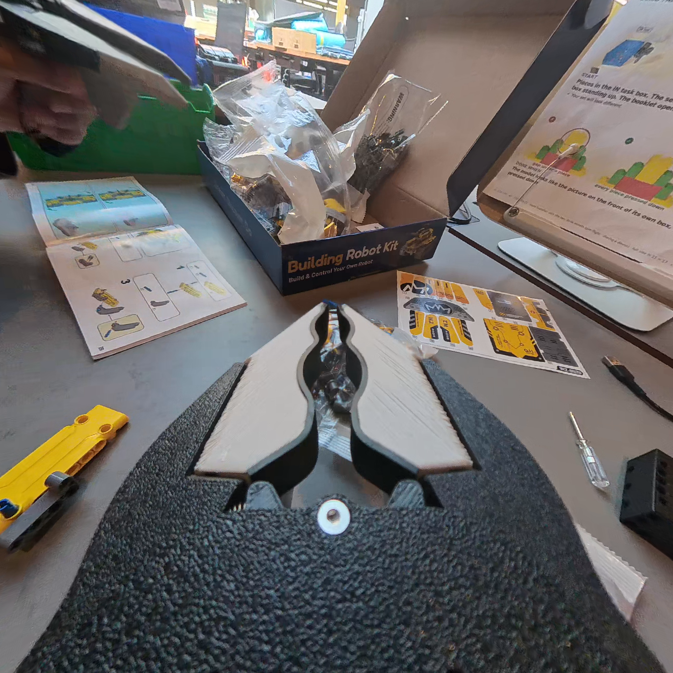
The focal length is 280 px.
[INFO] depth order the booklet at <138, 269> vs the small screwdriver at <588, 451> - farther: the booklet
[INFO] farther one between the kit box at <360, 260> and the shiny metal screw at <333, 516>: the kit box
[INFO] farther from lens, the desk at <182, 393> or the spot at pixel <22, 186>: the spot at pixel <22, 186>
